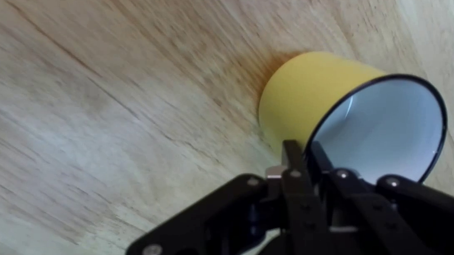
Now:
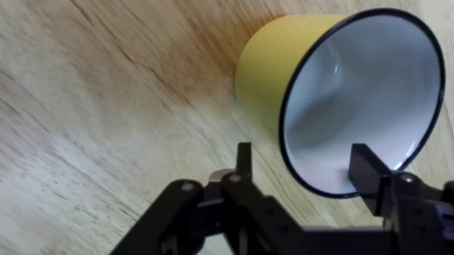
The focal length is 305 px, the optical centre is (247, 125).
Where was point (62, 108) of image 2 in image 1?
[120, 184]
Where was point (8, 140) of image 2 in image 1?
[81, 215]
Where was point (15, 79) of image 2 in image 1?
[83, 169]
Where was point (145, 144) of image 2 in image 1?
[187, 200]
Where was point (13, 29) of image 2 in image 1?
[79, 133]
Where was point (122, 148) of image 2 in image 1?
[168, 206]
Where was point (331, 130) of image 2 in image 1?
hidden
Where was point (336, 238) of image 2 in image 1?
on the gripper
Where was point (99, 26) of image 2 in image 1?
[144, 118]
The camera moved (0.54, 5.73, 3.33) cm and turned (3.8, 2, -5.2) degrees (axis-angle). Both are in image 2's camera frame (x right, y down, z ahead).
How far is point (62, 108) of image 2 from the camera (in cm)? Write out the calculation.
Same point in image 1: (120, 184)
Lens distortion: small
Without the rotation = (120, 184) rotated by (-3.8, -2, 5.2) degrees = (99, 194)
Shift in y = 194 - 108 = 86 px
Pixels from centre = 194 - 125 = 69 px
Depth = (focal length * move down - pixels from centre * move ahead) / shift = (305 * 5.73 - 69 * 3.33) / 86 = (1747.65 - 229.77) / 86 = 1517.88 / 86 = 17.6 cm
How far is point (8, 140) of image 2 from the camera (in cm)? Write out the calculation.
Same point in image 1: (81, 215)
Lens distortion: small
Without the rotation = (81, 215) rotated by (-3.8, -2, 5.2) degrees = (54, 223)
Shift in y = 223 - 140 = 83 px
Pixels from centre = 223 - 125 = 98 px
Depth = (focal length * move down - pixels from centre * move ahead) / shift = (305 * 5.73 - 98 * 3.33) / 83 = (1747.65 - 326.34) / 83 = 1421.31 / 83 = 17.1 cm
